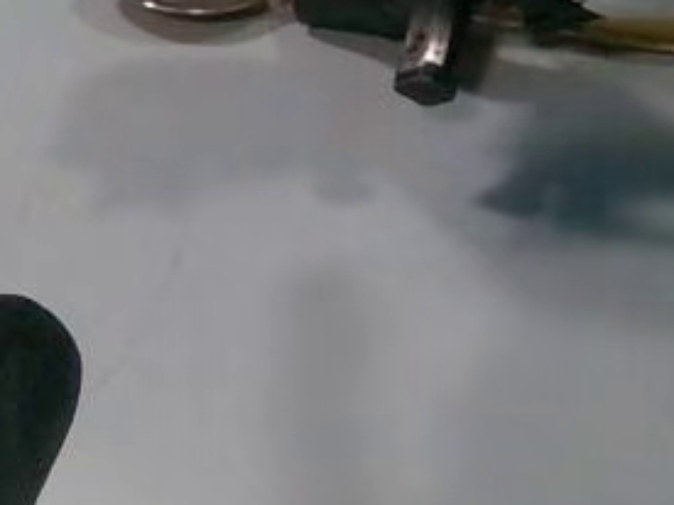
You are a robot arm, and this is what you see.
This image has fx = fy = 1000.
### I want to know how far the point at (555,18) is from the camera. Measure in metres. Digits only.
0.27

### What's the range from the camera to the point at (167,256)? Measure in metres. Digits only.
0.25

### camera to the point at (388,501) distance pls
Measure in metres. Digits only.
0.20

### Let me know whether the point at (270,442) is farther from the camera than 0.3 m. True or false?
false

